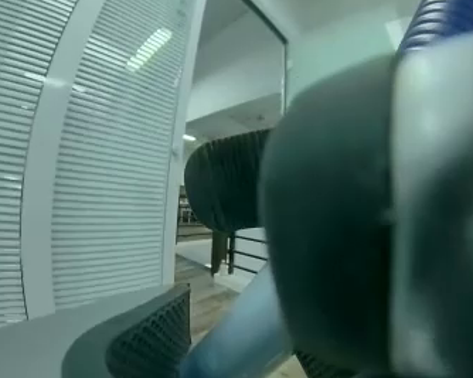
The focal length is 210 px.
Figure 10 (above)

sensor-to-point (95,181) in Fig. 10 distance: 0.66 m
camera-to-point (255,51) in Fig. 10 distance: 2.62 m
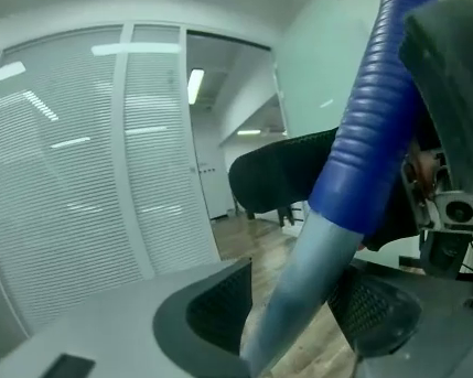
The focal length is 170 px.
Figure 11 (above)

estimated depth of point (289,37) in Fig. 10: 1.69 m
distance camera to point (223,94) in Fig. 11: 4.26 m
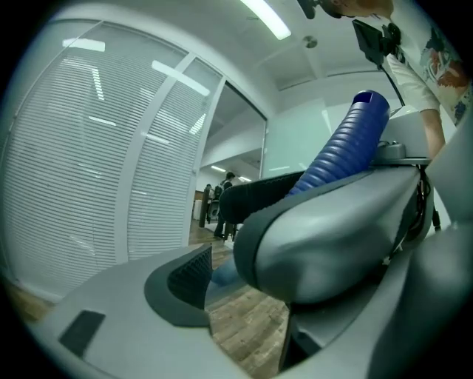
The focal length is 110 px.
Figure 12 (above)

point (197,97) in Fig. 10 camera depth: 3.41 m
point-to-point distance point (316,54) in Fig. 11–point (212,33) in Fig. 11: 1.05 m
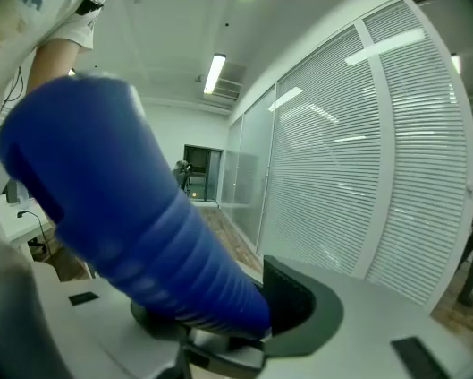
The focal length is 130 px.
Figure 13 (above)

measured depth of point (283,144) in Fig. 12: 1.48 m
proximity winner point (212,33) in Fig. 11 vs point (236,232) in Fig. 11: point (212,33) in Fig. 11
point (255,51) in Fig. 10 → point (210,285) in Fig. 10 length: 3.16 m
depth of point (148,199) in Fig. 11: 1.15 m
